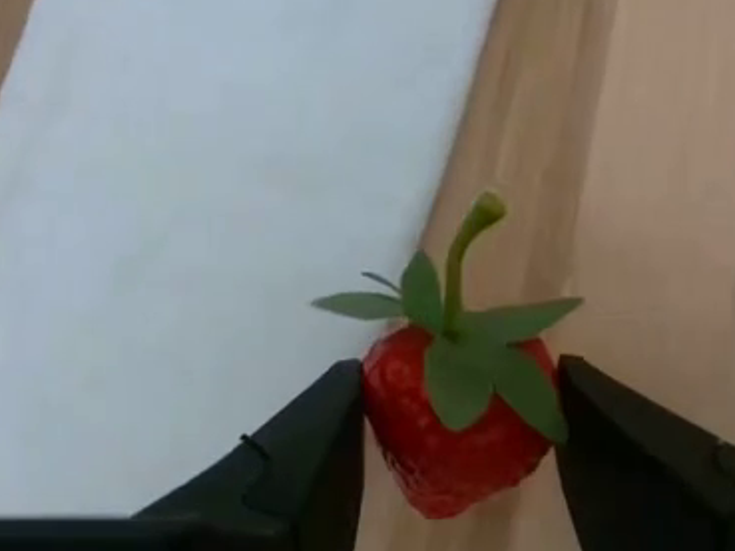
In this picture, how far from the camera is the point at x=12, y=303 (inches)? Reply in plain English.
Looks like 6.6 in.
depth check: the point at x=70, y=436 beyond the point at x=722, y=478? Write 1 for yes and 0 for no.
1
depth of the flat white rectangular cloth located at x=194, y=193
[inches] Reply in plain English.
Its depth is about 6.2 in.
Checking: how far is the point at x=556, y=249 from my camera right now (inches)? Reply in plain English.
I'd say 5.4 in.
Estimate the distance from the camera to the point at x=528, y=104. [inches] Reply in plain English.
5.6 in.
So how far is the flat white rectangular cloth located at x=194, y=193 from the point at x=12, y=303 (inches)? Reply in plain English.
I'd say 2.3 in.
